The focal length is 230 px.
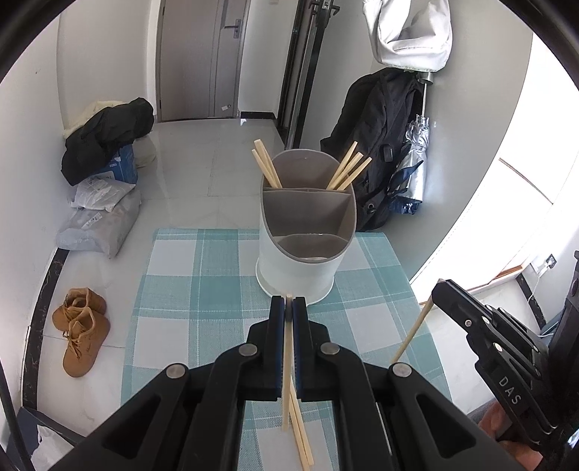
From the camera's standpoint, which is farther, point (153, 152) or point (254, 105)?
point (254, 105)

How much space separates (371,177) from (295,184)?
27.9cm

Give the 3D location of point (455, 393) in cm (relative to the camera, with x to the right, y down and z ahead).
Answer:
(66.4, 60.8, 57.2)

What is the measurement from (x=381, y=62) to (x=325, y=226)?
0.366 metres

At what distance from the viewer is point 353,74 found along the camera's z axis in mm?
687

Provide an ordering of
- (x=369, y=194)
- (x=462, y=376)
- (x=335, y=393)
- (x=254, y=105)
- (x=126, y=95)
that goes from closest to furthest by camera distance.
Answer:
(x=335, y=393) → (x=369, y=194) → (x=462, y=376) → (x=126, y=95) → (x=254, y=105)

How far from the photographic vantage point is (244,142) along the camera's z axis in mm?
1706

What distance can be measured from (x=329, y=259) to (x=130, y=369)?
27.7cm

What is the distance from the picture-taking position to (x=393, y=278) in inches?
14.82

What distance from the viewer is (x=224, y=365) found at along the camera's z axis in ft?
0.218

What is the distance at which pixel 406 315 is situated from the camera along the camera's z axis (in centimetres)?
32.3

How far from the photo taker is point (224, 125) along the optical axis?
6.433ft

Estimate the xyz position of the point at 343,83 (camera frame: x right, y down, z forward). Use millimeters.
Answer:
(217, -612, 766)

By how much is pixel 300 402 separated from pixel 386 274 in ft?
0.856

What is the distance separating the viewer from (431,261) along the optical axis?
0.473 metres

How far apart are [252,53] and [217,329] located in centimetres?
236.4

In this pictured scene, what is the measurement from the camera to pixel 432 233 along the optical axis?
0.447 metres

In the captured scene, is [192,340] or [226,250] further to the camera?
[226,250]

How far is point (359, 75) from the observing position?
65.7cm

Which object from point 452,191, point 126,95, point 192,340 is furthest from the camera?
point 126,95

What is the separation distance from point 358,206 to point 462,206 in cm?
23.5

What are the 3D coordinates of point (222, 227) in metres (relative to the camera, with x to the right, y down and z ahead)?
(-0.298, -0.038, 0.996)

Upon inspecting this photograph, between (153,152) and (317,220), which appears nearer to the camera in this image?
(317,220)
